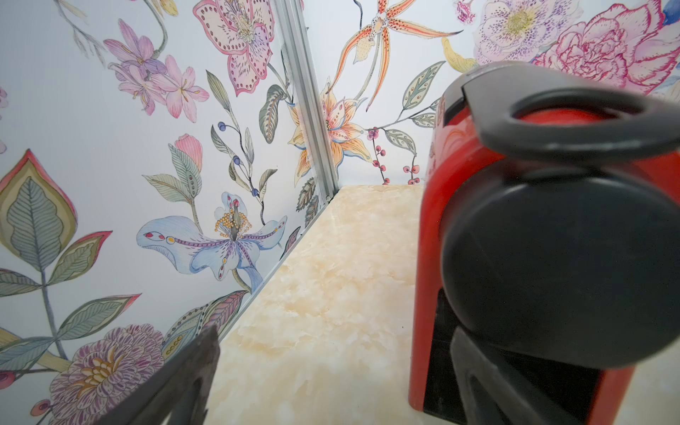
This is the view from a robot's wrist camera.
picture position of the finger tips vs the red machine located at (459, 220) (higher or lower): lower
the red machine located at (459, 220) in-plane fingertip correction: right 3.9 centimeters, then up 5.1 centimeters
